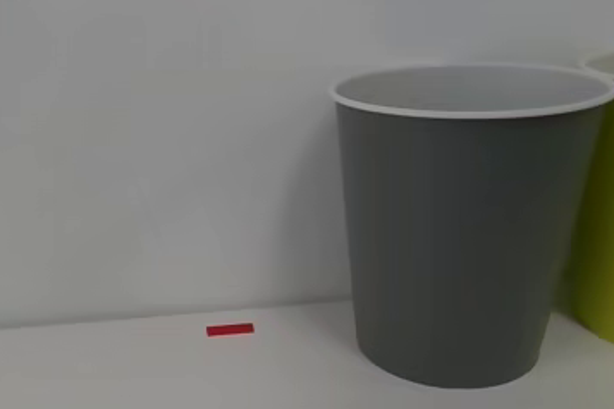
(1) Tell me the width of the gray bin in the real world. Reply in plain English.
Solution: It measures about 164 mm.
(2) The gray bin, length end to end? Reply in plain English.
Solution: About 282 mm, I think.
(3) What's the distance to the gray bin from the camera position? Reply in plain English.
Solution: 459 mm from the camera.
